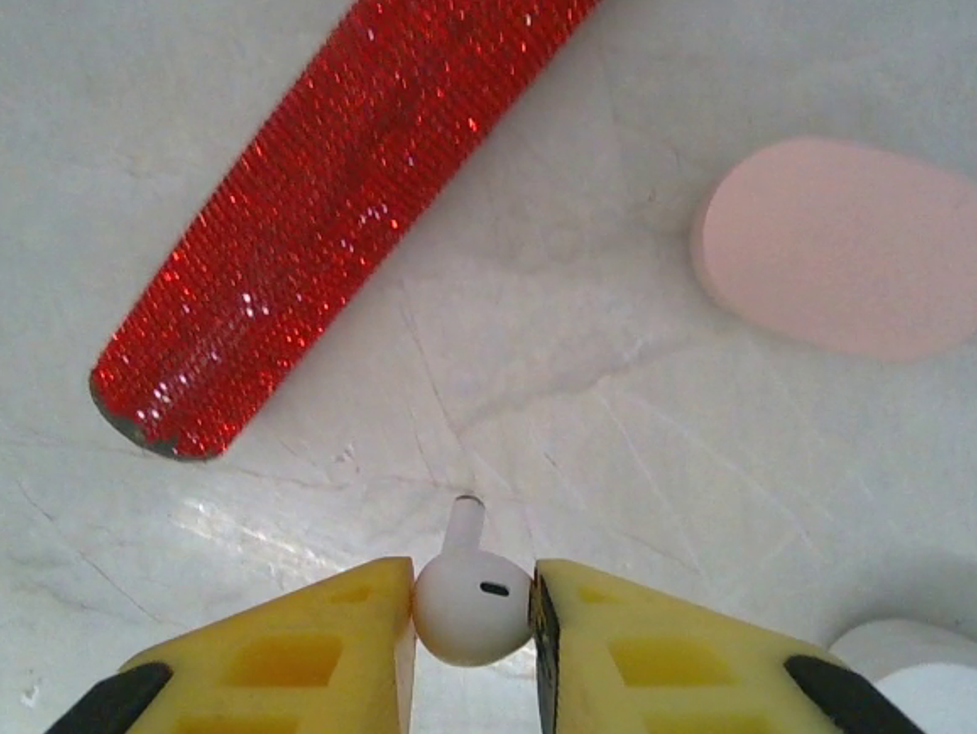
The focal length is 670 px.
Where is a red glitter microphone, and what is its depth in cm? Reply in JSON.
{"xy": [458, 21], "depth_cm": 12.8}
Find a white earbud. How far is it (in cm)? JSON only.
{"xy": [469, 604], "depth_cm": 8.5}
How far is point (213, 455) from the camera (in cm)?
16.4
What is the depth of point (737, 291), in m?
0.14
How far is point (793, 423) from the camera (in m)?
0.16
